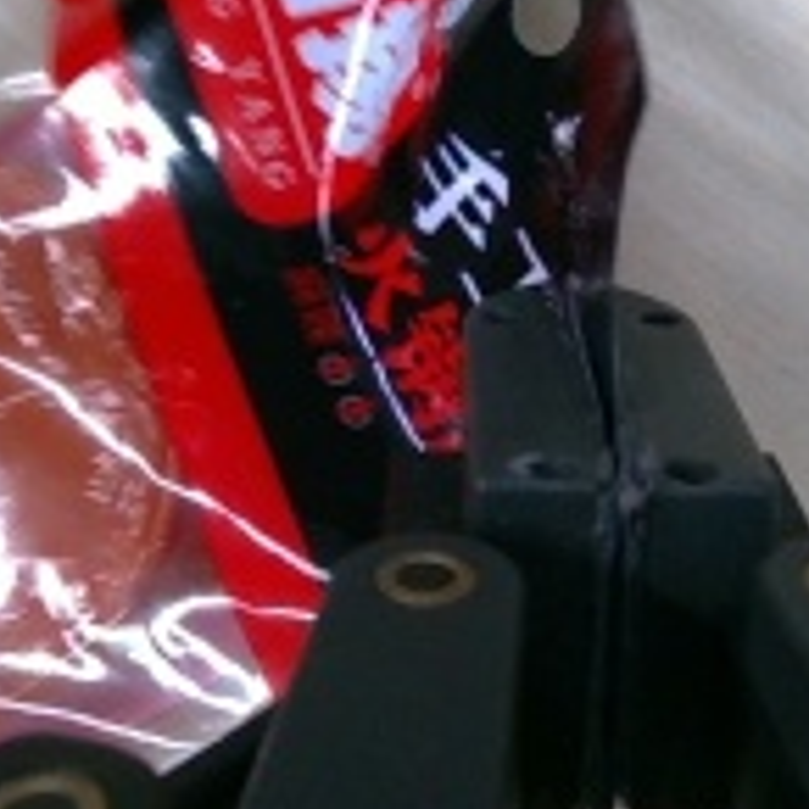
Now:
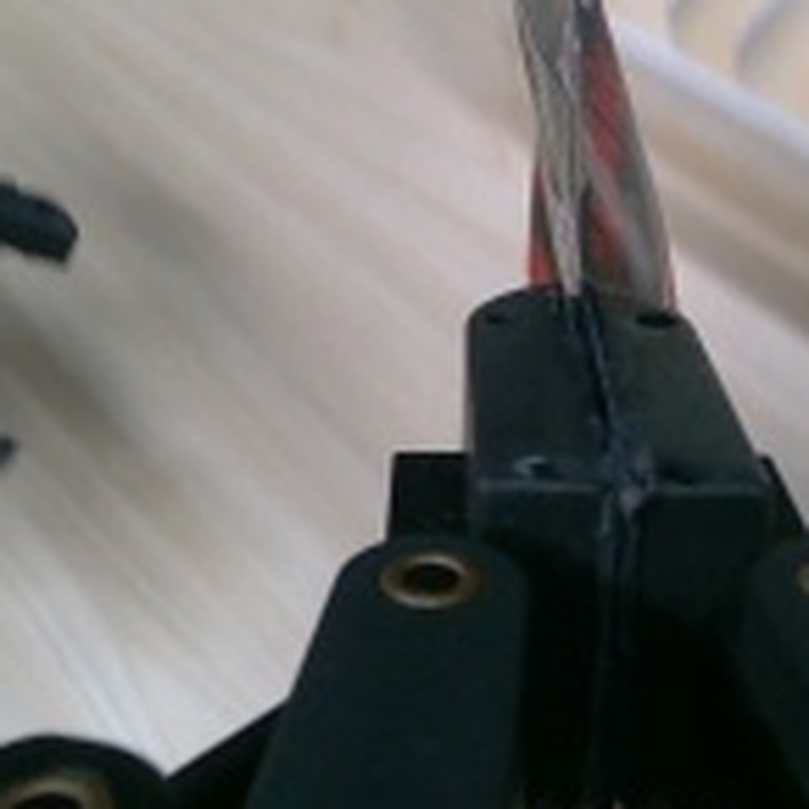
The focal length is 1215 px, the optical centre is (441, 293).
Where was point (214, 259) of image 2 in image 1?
out of view
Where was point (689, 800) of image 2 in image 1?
on the gripper
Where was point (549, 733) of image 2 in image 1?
on the gripper
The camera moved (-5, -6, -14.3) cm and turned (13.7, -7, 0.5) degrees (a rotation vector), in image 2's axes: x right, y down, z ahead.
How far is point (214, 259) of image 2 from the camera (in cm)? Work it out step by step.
In image 1: out of view, so can't triangulate
Estimated depth ≈ 36.9 cm
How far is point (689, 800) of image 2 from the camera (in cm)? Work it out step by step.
In image 1: it moves with the camera, so can't triangulate
Estimated depth ≈ 8.1 cm
